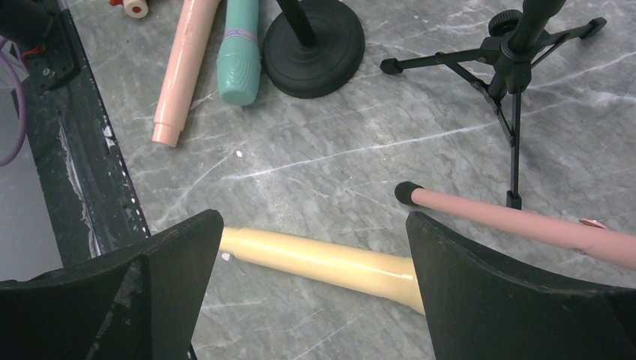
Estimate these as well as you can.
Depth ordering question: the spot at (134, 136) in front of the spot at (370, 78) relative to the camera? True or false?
false

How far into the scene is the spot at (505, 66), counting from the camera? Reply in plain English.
Looks like 21.2 centimeters.

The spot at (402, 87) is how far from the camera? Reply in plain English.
Looks like 31.2 centimeters.

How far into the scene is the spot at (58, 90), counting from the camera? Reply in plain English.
The spot at (58, 90) sits about 43.9 centimeters away.

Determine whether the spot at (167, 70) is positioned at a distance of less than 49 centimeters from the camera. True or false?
true

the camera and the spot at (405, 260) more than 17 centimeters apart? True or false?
true

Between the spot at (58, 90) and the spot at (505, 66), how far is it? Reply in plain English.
About 53.4 centimeters, straight-line.

